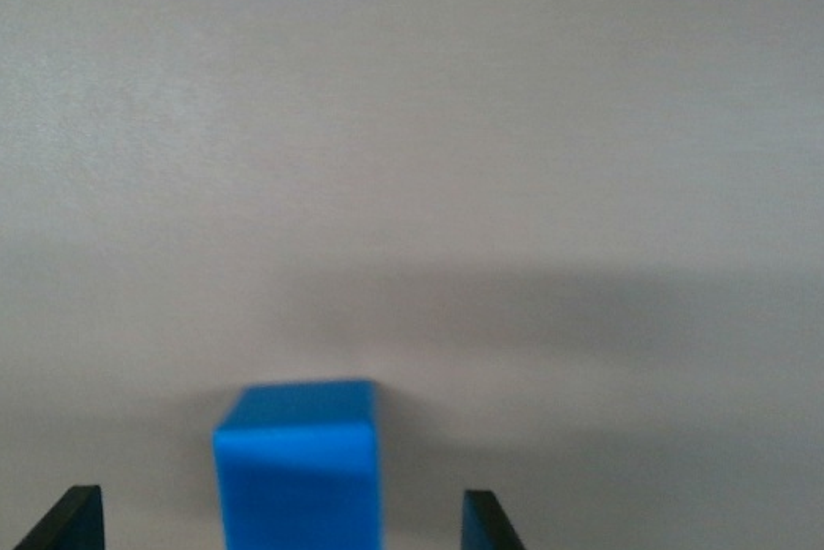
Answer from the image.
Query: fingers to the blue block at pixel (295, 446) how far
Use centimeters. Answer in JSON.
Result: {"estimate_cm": 2.5}
